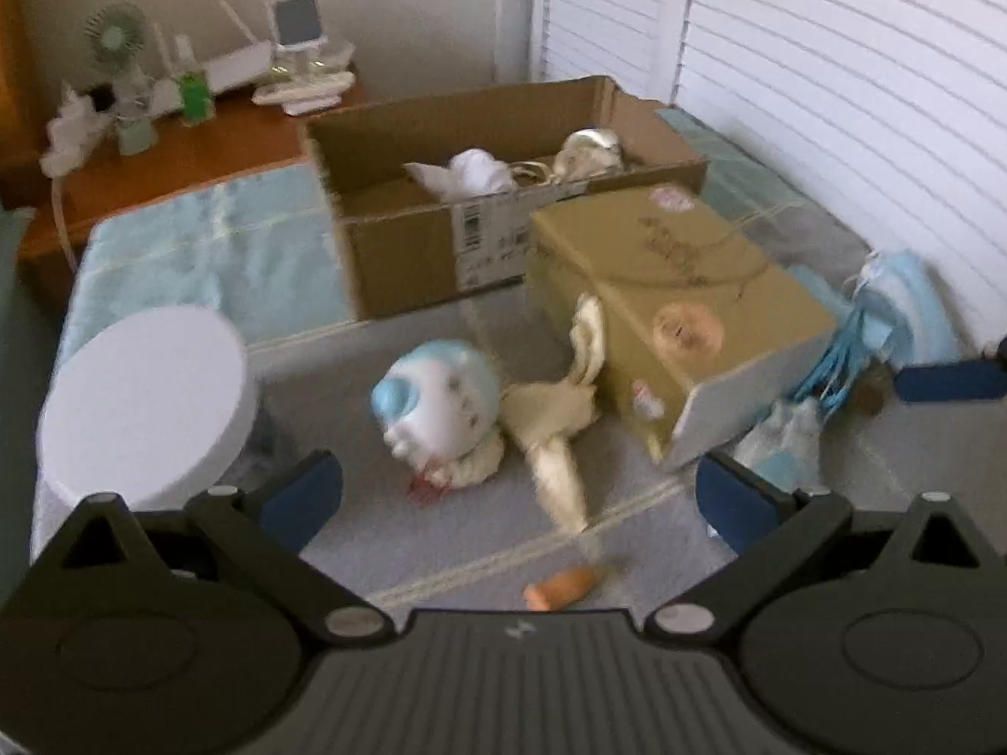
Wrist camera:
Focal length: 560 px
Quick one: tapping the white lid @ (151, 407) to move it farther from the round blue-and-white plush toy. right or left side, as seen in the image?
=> right
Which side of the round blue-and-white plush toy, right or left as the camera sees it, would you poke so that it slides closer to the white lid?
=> right
